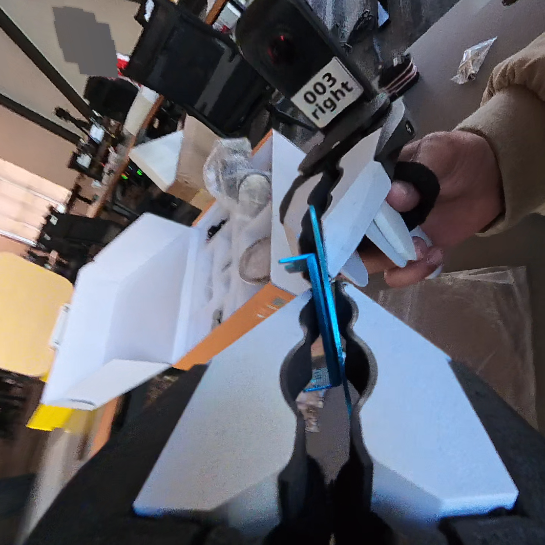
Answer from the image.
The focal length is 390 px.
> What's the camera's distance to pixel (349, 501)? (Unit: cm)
33.6 centimetres
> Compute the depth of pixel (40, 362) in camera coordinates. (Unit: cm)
128.3 centimetres
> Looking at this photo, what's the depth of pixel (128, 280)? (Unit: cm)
101.2 centimetres
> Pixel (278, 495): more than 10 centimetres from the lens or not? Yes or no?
no
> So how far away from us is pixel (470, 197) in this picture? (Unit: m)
0.262 metres
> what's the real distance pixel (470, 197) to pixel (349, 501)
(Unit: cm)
28.4 centimetres
